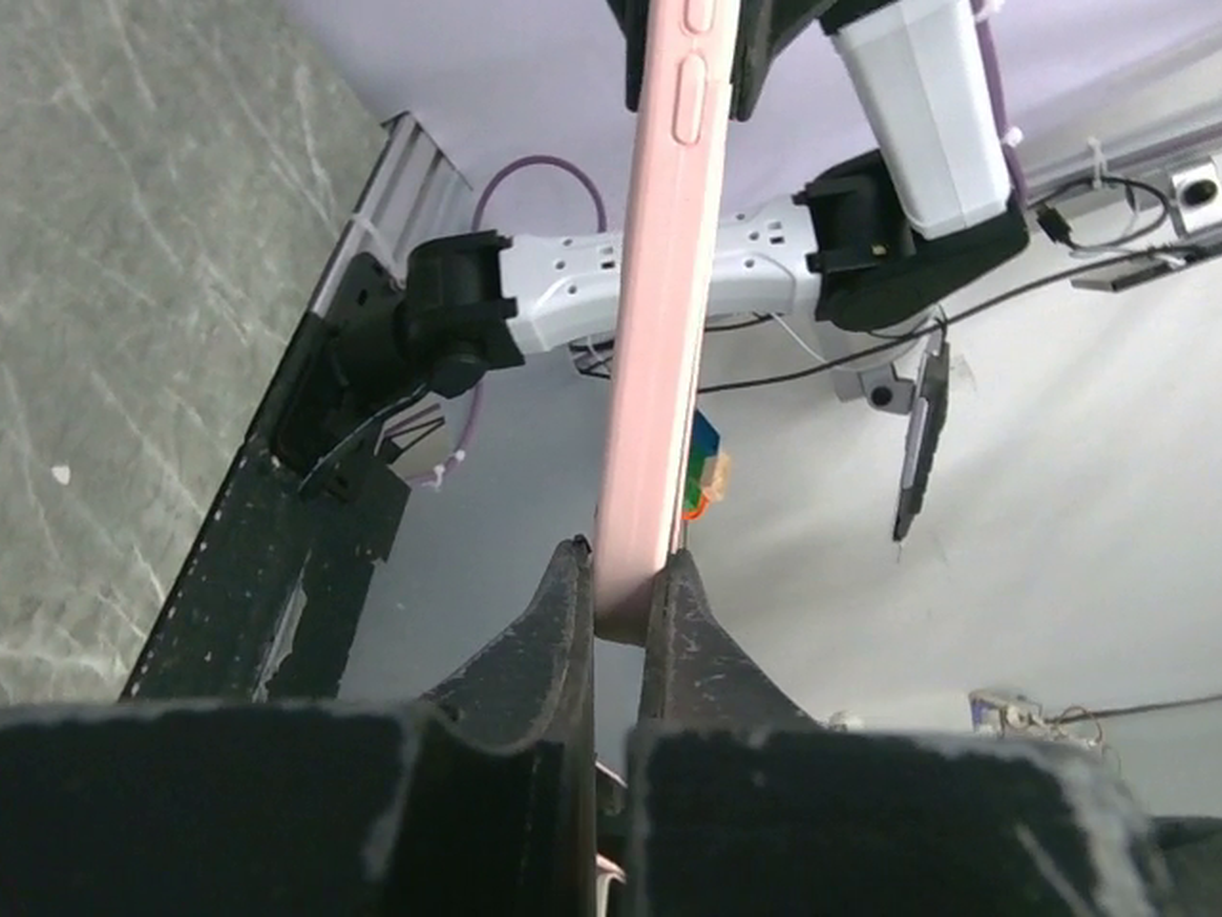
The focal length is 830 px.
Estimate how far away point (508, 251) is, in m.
0.513
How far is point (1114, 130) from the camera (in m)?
0.760
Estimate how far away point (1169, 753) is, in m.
2.226
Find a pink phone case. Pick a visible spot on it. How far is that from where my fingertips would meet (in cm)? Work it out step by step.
Where the fingertips would meet: at (638, 560), depth ≈ 14.9 cm
Pink phone case: at (676, 176), depth ≈ 11.2 cm
Forward = object depth - fingertip depth = 11.2 - 14.9 = -3.7 cm
Right of the fingertips ≈ 0.7 cm
Down from the fingertips ≈ -5.7 cm
Total distance = sqrt(forward^2 + right^2 + down^2) = sqrt((-3.7)^2 + 0.7^2 + (-5.7)^2) = 6.8 cm
